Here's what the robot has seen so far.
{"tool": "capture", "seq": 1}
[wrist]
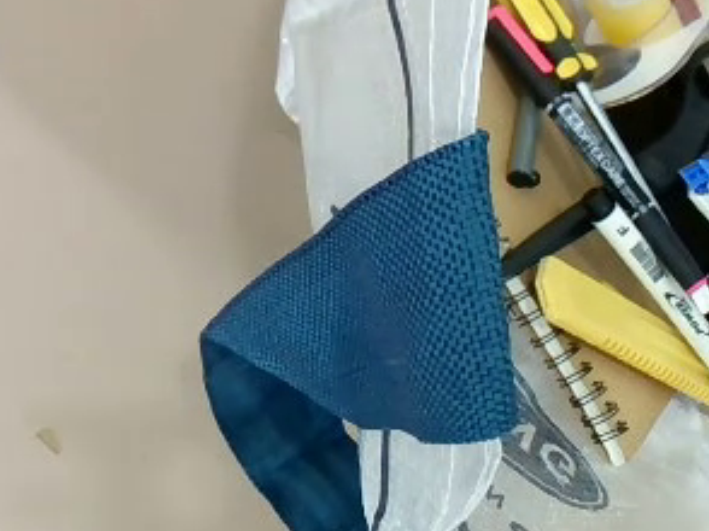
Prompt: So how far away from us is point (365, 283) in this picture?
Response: Seen from the camera, point (365, 283) lies at a depth of 11.7 cm.

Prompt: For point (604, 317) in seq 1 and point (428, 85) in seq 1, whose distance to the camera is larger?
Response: Comparing point (428, 85) in seq 1 and point (604, 317) in seq 1, the more distant object is point (604, 317) in seq 1.

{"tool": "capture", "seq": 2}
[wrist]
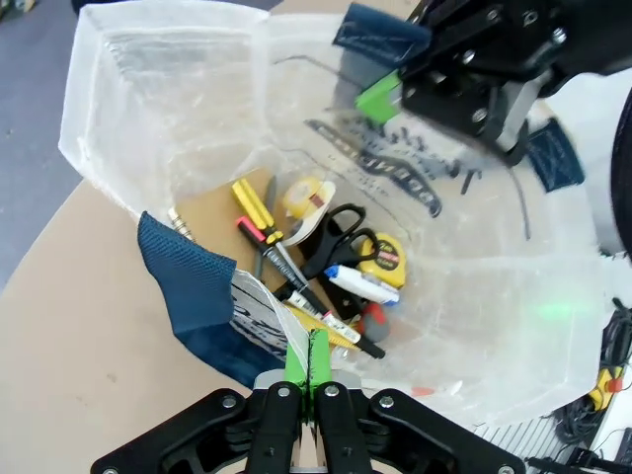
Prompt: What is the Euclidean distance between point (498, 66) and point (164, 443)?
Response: The actual distance between point (498, 66) and point (164, 443) is close to 16.2 cm.

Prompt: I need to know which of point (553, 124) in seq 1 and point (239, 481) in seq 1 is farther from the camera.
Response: Of the two, point (553, 124) in seq 1 and point (239, 481) in seq 1, the farther is point (239, 481) in seq 1.

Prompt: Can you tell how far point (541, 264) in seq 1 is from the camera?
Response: The estimated depth of point (541, 264) in seq 1 from the camera is 28.3 cm.

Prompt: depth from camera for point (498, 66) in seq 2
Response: The scene depth at point (498, 66) in seq 2 is 11.1 cm.

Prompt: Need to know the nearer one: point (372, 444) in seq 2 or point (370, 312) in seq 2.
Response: Depth-wise, of point (372, 444) in seq 2 and point (370, 312) in seq 2, the nearer is point (372, 444) in seq 2.

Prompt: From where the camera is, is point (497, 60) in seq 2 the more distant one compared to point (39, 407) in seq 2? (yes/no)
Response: No.

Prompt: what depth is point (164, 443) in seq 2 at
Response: Seen from the camera, point (164, 443) in seq 2 lies at a depth of 7.4 cm.

